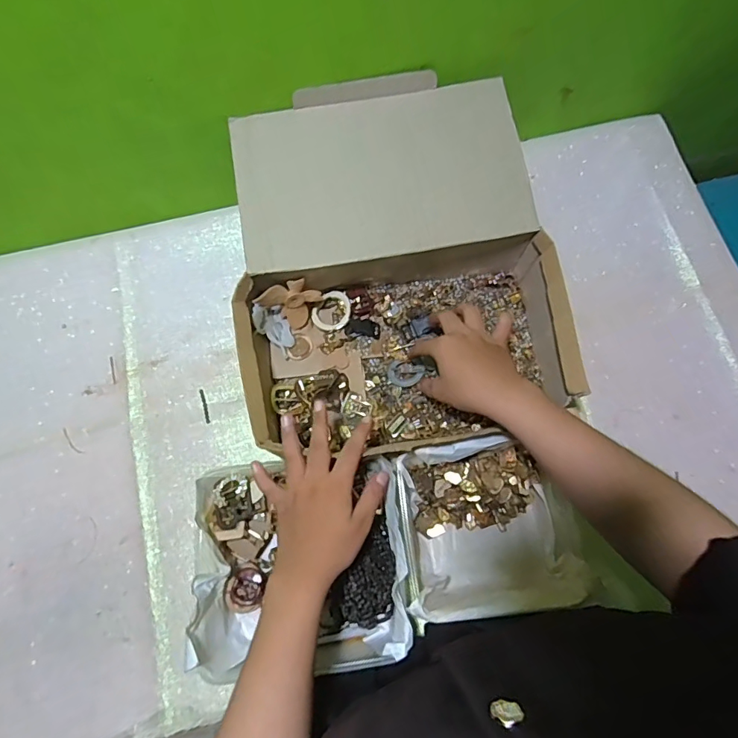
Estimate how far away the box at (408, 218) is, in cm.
54.0
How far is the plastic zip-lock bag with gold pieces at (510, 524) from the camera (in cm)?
50.0
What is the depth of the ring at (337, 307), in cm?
59.3
